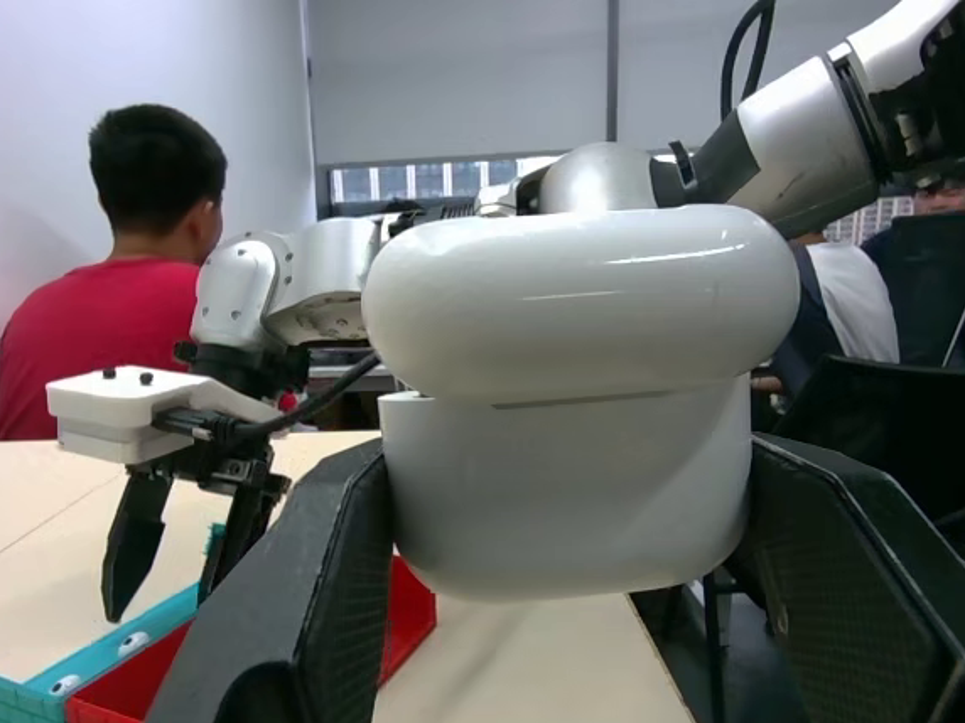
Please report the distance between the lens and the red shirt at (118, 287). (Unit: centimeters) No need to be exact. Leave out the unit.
90
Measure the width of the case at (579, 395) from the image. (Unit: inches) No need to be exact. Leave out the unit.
2
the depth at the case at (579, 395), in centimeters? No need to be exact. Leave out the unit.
8
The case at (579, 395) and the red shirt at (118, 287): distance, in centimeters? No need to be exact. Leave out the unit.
99
